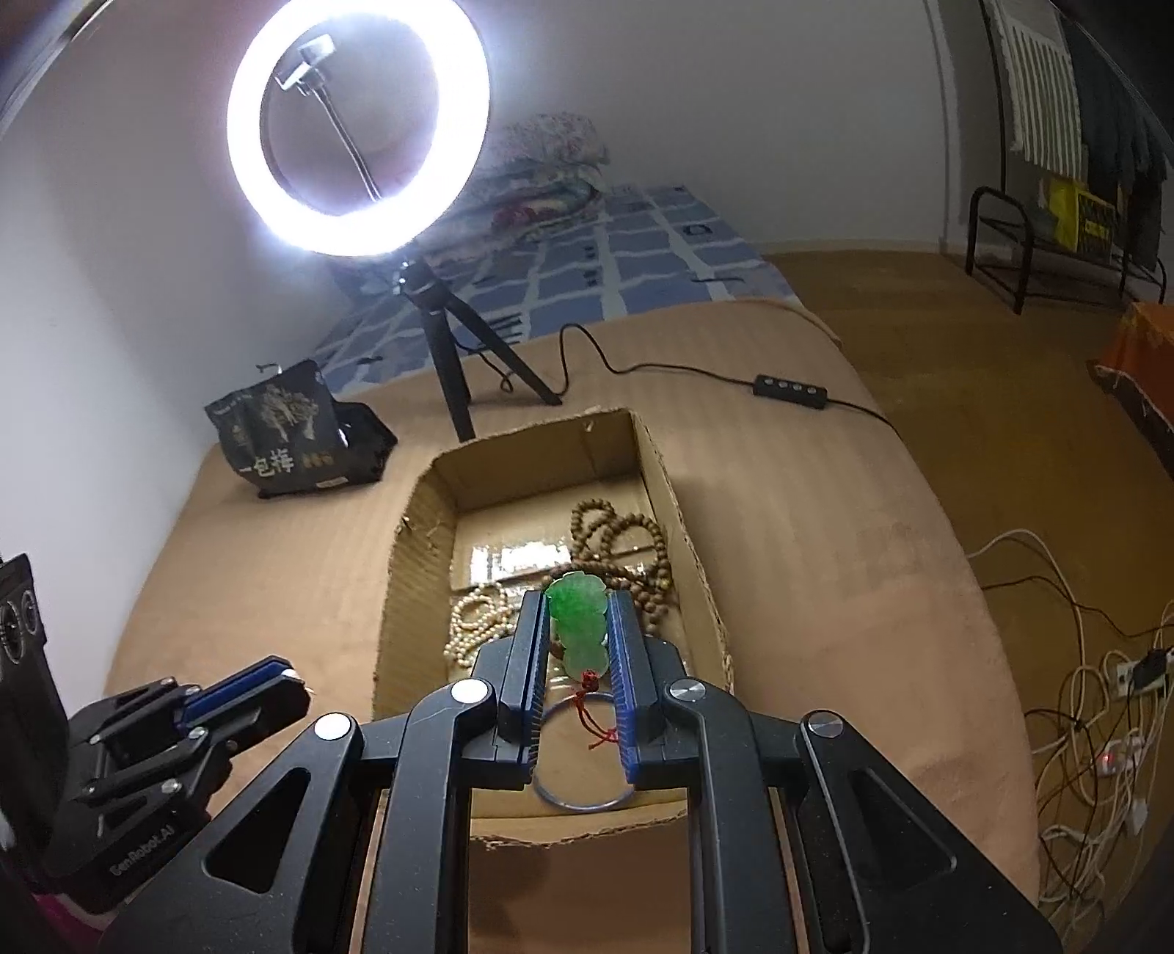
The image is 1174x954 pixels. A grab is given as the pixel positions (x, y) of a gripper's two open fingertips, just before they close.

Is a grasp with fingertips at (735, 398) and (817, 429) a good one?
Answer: No

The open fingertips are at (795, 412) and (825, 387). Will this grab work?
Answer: Yes

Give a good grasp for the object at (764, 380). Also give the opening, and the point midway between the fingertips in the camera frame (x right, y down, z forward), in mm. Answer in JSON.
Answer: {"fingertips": [[745, 390], [833, 401]], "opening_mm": 85, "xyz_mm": [194, -85, 376]}

